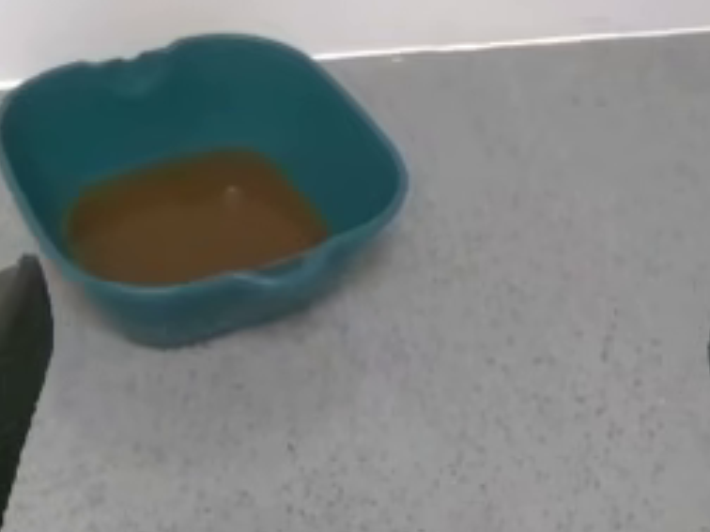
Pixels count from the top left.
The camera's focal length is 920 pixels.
Relative to the spot at (604, 319), how far back does the spot at (418, 7) sit (inches)?
Answer: 6.7 in
Relative to the spot at (139, 308), how far back does the spot at (195, 232) sit (inches)?
Answer: 5.1 in
Relative to the spot at (638, 387), how far back does the spot at (38, 35) sit (inches)?
Answer: 5.0 in
How much distance lies between the tub located at (353, 153) and the spot at (702, 105), point to point (inches)?
Answer: 13.5 in
Distance from camera to the spot at (702, 105) minus distance to the tub located at (353, 153): what is it (inches)?
Answer: 7.6 in
